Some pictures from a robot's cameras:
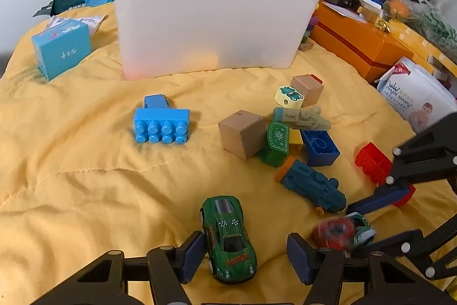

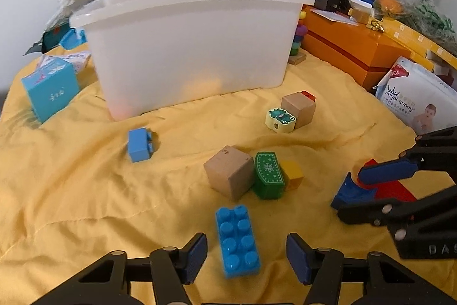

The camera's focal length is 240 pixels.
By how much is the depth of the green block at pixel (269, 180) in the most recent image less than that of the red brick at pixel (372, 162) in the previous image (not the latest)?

3.3 cm

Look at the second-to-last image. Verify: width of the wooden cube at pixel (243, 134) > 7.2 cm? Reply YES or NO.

NO

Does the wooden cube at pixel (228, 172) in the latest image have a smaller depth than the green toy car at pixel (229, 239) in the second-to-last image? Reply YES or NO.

NO

